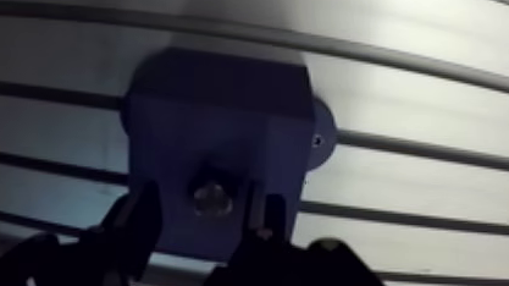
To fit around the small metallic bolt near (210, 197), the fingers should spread 16 millimeters.
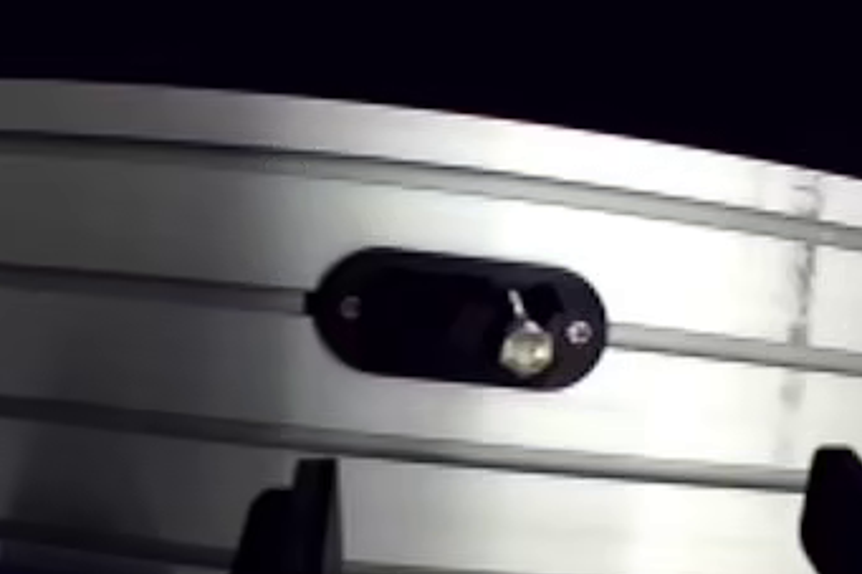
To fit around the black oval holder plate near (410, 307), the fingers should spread 43 millimeters.
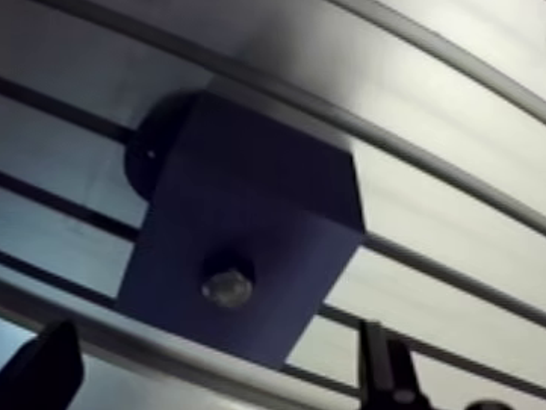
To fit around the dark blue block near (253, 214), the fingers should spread 74 millimeters.
